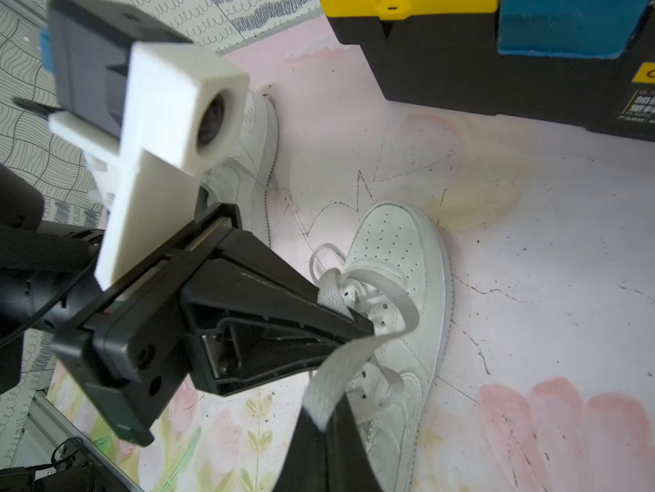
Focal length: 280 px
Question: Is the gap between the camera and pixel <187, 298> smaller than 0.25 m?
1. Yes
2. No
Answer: 1

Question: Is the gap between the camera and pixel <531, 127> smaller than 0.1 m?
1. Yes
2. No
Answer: 2

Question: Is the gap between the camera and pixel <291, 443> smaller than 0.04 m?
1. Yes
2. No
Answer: 2

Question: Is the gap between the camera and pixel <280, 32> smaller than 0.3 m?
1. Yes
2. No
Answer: 2

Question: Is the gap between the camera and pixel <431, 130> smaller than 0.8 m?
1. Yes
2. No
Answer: 1

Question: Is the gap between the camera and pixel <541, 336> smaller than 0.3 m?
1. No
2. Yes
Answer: 2

